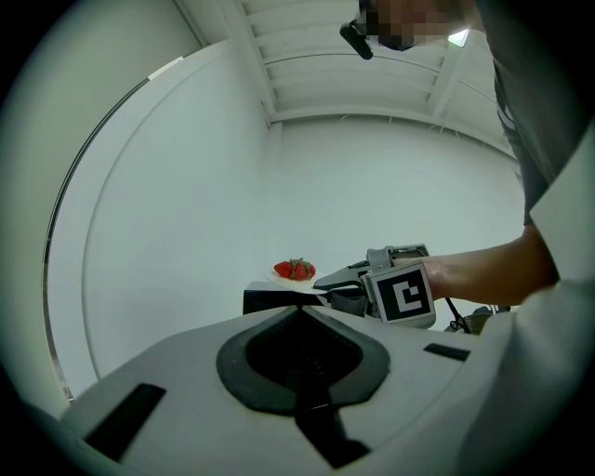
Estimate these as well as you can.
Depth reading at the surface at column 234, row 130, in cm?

75.6

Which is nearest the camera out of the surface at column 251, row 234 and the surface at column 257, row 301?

surface at column 257, row 301

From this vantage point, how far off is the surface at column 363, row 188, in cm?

107.5

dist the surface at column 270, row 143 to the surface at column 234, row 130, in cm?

57.8

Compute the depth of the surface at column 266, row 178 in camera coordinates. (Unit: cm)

117.1

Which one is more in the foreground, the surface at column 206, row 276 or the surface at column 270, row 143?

surface at column 206, row 276

